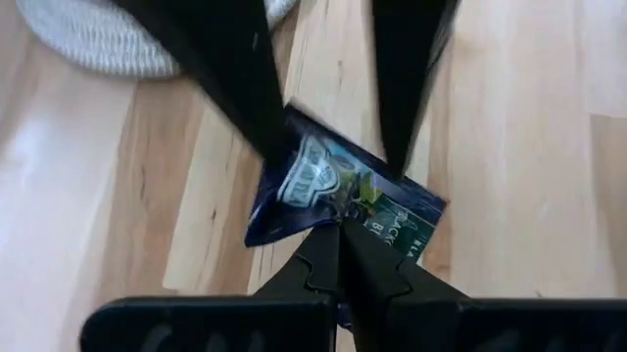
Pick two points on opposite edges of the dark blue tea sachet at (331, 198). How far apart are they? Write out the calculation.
Real size: about 6.2 cm
Edge pixels: (262, 173), (431, 234)
Apparent size = sqrt((431 - 262)^2 + (234 - 173)^2) = 180 px
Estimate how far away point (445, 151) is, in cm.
17.6
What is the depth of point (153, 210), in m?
0.166
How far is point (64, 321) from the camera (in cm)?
15.2
